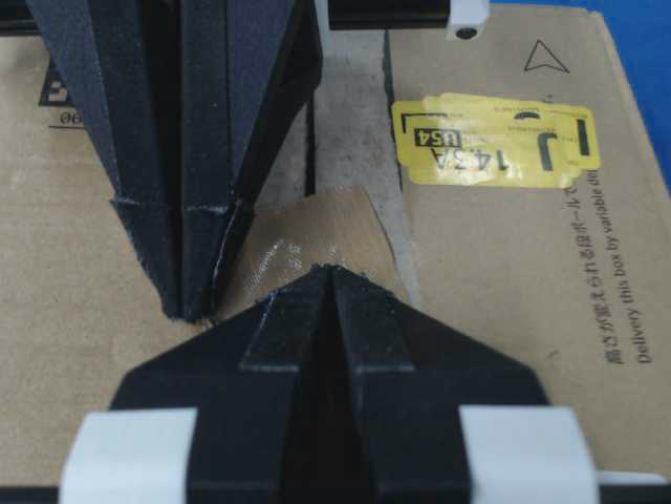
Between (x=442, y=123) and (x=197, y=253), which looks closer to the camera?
(x=197, y=253)

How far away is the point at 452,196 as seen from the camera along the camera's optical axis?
190mm

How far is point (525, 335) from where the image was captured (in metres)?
0.170

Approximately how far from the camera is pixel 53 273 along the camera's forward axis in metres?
0.174

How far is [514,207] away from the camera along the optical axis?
0.630 ft

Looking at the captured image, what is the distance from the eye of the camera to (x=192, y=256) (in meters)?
0.149

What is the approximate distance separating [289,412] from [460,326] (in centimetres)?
9.2

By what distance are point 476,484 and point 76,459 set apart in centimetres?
4.7

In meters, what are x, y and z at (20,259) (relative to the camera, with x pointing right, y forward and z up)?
(-0.081, 0.177, 0.000)

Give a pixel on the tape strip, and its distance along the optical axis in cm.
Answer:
[314, 235], 17.5 cm

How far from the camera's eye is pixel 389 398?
0.092 m

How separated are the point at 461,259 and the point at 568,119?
0.067 meters

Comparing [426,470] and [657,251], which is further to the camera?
[657,251]

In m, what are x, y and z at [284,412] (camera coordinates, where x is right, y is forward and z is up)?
(-0.006, 0.086, -0.019)

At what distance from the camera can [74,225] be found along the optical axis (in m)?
0.183

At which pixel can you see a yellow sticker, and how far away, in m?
[493, 142], 0.201 m

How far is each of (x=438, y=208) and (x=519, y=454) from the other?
0.376 ft

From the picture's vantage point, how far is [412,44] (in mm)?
212
